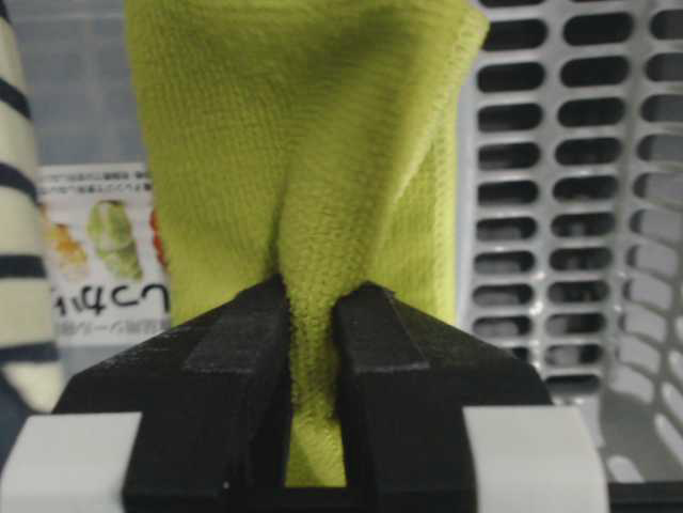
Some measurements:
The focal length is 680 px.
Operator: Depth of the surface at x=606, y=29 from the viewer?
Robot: 208 mm
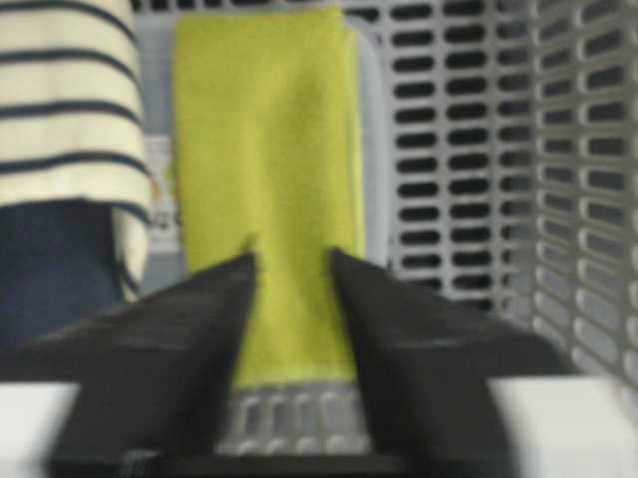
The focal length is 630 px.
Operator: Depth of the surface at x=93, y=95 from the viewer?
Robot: 228 mm
